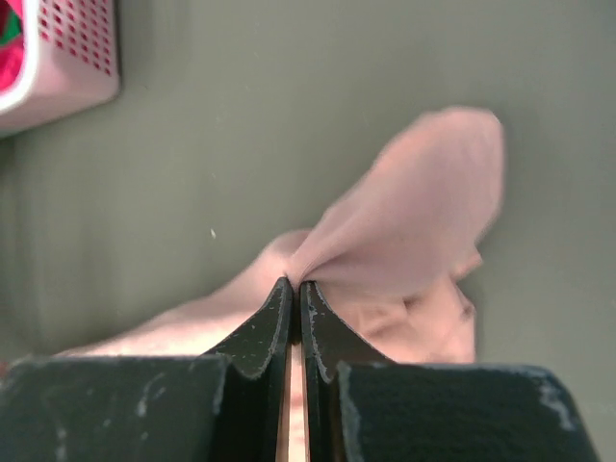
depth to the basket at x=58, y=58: 30.8 centimetres.
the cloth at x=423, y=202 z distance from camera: 21.9 centimetres.
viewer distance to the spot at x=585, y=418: 21.6 centimetres.
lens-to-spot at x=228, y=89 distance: 32.8 centimetres.
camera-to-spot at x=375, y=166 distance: 24.4 centimetres.
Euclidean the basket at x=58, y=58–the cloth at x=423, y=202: 31.5 centimetres.
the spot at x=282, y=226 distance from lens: 30.4 centimetres.
